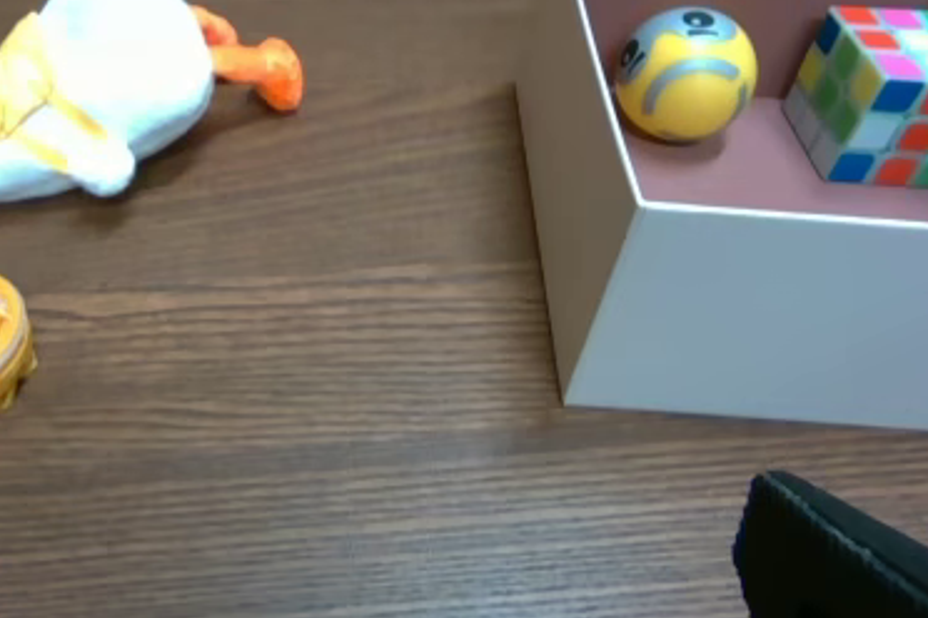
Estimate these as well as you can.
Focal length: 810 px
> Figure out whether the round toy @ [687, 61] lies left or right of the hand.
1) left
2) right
2
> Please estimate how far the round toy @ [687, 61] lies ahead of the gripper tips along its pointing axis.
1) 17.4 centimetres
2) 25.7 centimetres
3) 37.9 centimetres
2
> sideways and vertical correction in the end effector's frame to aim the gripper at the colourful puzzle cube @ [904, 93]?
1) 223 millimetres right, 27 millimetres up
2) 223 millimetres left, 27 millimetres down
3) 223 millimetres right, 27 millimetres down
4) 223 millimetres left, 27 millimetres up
3
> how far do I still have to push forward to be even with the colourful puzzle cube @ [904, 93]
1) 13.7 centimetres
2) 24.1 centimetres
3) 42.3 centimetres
2
